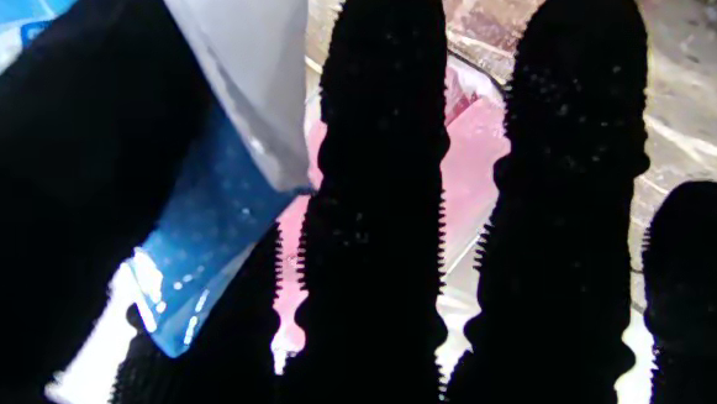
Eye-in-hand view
In the depth comparison of the bottle near (468, 159) and the spot at (653, 85), the closer one is the spot at (653, 85).
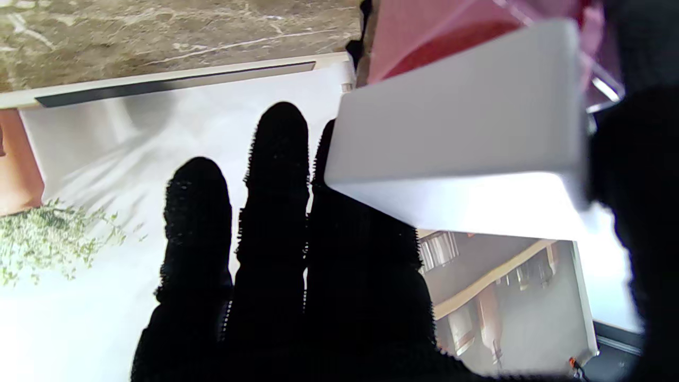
In the depth comparison of the spot at (555, 344) and the spot at (249, 16), the closer one is the spot at (249, 16).
